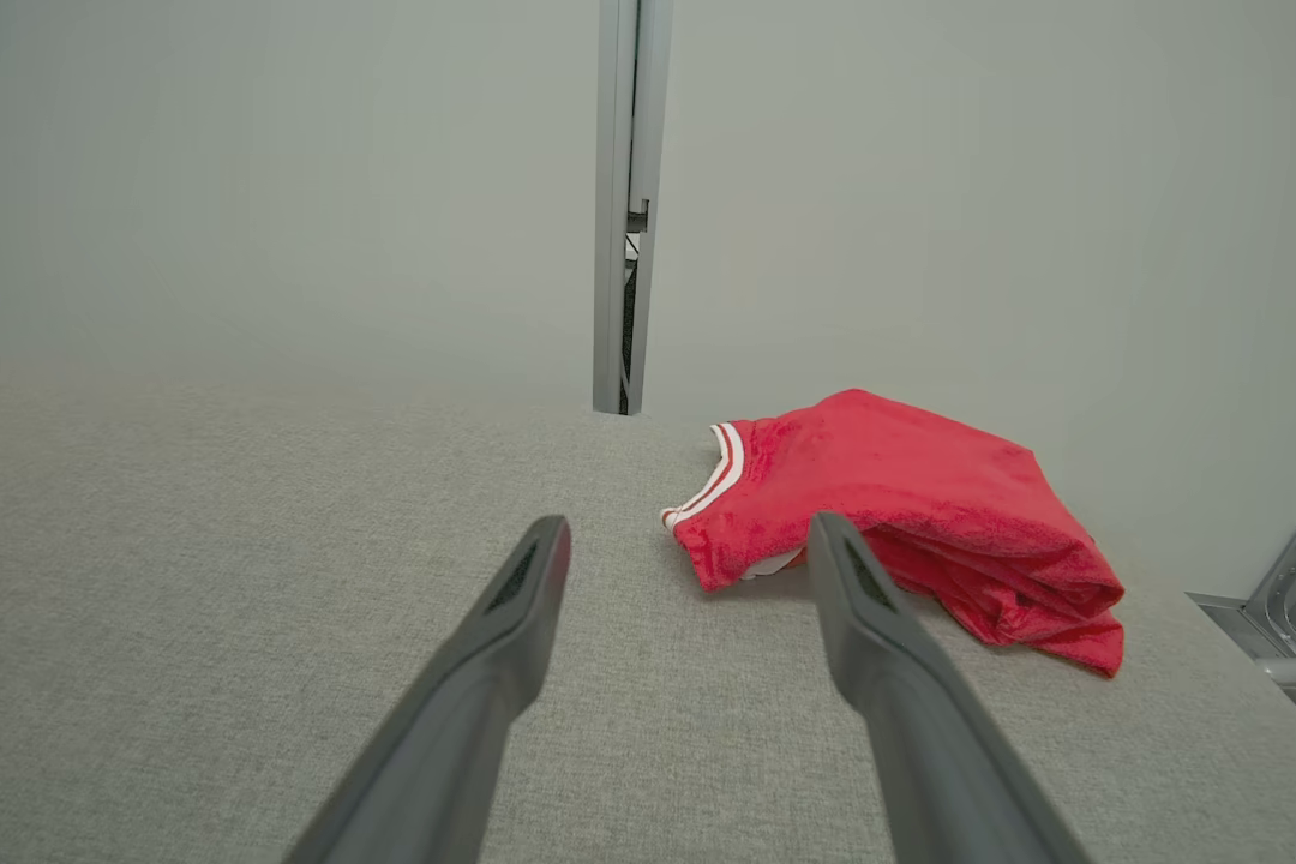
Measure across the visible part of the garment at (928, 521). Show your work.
Actual size ≈ 19.4 cm
Endpoints: (713, 475), (1107, 560)
Apparent size = √((1107 − 713)² + (560 − 475)²) = 403 px
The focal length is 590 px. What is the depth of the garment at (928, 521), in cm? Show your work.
Depth = focal length × actual size ÷ apparent size = 590 × 19.4 ÷ 403 = 28.4 cm
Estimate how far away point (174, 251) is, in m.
0.717
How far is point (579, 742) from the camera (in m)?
0.214
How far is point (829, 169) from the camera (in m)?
0.652
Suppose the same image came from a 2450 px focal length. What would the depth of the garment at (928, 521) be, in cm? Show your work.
Depth = focal length × actual size ÷ apparent size = 2450 × 19.4 ÷ 403 = 117.9 cm
